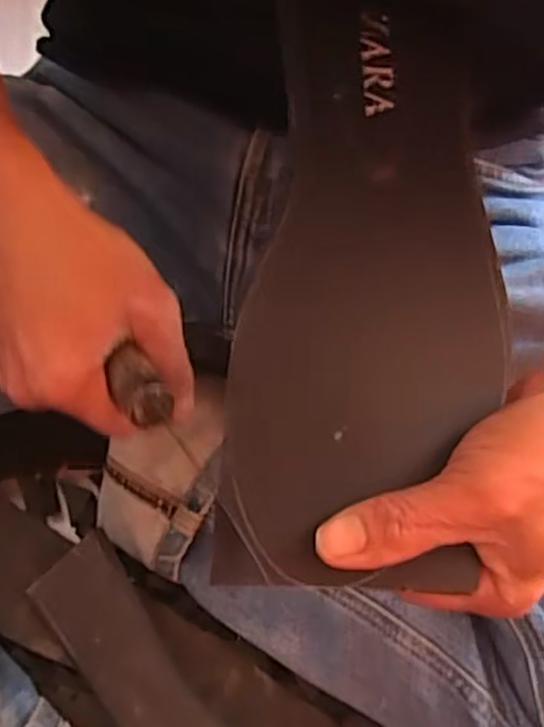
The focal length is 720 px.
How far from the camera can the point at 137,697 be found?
383 mm

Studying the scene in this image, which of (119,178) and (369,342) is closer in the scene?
(369,342)

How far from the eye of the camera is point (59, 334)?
295 mm

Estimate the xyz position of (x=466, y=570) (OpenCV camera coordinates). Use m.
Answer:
(0.068, 0.072, 0.240)

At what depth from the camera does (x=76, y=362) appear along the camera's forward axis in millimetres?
293

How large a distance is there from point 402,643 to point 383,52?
26.4 centimetres

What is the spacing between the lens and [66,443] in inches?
20.42

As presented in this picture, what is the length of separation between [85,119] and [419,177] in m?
0.212

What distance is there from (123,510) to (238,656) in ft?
0.353

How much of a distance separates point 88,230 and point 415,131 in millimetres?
135

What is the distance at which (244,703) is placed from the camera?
392 millimetres

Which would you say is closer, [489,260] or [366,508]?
[366,508]

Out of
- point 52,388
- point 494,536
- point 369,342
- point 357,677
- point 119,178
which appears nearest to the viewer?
point 494,536

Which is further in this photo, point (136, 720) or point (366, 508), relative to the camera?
point (136, 720)

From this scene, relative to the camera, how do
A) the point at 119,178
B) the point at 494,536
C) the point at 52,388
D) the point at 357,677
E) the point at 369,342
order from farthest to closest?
the point at 119,178 > the point at 357,677 > the point at 52,388 > the point at 369,342 > the point at 494,536

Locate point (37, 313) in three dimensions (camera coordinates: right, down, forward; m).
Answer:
(-0.090, -0.018, 0.298)

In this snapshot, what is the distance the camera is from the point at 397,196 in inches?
11.08

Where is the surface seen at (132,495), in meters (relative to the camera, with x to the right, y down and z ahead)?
(-0.080, 0.078, 0.427)

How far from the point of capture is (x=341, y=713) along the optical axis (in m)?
0.392

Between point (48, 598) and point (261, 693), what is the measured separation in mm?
129

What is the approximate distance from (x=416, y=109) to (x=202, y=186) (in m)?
0.133

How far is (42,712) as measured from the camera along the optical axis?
38.9 centimetres

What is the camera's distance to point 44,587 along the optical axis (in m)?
0.408
